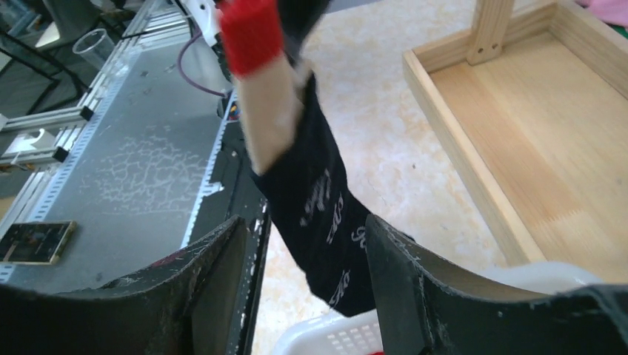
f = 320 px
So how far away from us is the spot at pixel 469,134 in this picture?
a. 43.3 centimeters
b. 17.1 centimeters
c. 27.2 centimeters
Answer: a.
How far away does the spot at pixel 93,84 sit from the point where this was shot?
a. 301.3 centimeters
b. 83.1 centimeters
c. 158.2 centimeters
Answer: b.
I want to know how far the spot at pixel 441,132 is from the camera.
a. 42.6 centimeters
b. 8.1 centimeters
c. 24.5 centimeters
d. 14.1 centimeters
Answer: a.
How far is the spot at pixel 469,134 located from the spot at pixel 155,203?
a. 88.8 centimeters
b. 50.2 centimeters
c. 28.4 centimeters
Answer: b.
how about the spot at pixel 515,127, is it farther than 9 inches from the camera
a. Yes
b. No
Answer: a.
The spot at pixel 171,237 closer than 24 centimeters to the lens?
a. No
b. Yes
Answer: a.
